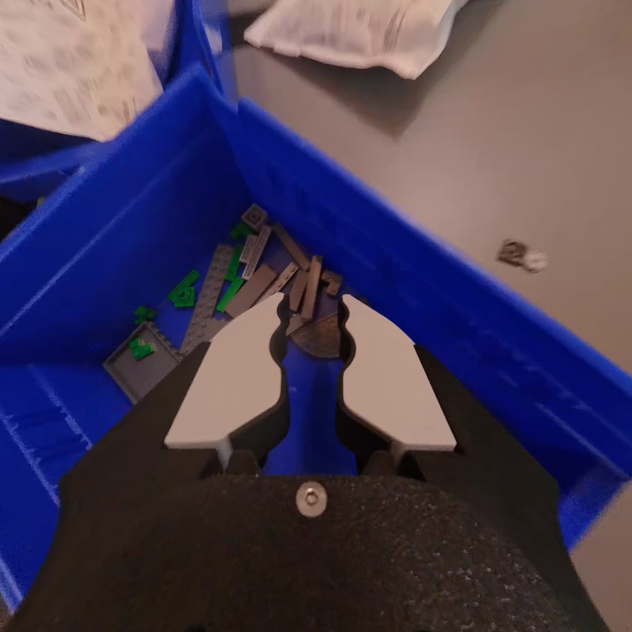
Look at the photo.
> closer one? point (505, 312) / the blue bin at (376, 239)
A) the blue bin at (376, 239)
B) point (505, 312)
B) point (505, 312)
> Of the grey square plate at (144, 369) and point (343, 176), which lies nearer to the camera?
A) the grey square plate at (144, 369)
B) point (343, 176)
B) point (343, 176)
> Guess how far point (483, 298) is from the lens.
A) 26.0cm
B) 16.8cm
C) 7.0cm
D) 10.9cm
D) 10.9cm
